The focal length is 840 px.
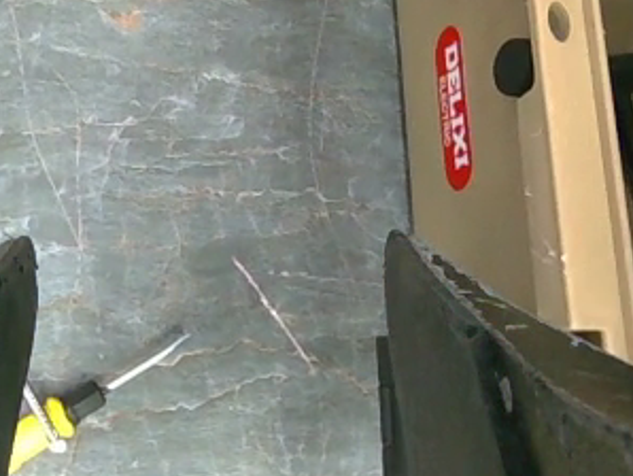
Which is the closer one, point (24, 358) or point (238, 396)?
point (24, 358)

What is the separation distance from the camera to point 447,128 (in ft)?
1.311

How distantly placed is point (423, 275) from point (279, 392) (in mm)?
296

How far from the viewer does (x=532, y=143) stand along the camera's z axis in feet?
0.955

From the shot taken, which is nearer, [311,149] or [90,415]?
[90,415]

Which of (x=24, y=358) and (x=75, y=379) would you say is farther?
(x=75, y=379)

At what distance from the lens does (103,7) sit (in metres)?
0.410

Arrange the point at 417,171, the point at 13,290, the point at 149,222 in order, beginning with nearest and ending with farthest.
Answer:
the point at 13,290 < the point at 149,222 < the point at 417,171

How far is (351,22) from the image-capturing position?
0.459 metres

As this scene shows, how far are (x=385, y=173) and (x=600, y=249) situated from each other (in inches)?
7.28

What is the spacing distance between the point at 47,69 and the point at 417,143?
0.191 metres

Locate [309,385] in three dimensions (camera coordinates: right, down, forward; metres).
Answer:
(-0.005, 0.071, 0.419)

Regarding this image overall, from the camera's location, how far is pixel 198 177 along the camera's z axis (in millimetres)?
415

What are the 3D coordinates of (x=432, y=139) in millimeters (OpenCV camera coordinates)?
(56, -49, 416)

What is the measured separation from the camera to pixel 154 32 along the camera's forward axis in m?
0.418

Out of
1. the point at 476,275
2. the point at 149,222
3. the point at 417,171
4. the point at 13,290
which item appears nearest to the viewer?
the point at 13,290

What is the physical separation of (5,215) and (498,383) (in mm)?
329

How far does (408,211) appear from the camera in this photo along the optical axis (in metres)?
0.452

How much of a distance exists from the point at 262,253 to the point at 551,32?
18.8cm

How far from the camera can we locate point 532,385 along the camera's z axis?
8.7cm

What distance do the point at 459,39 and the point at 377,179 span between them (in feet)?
0.307

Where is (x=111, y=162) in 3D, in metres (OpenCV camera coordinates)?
(-0.101, -0.037, 0.400)

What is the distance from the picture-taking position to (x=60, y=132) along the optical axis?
393mm
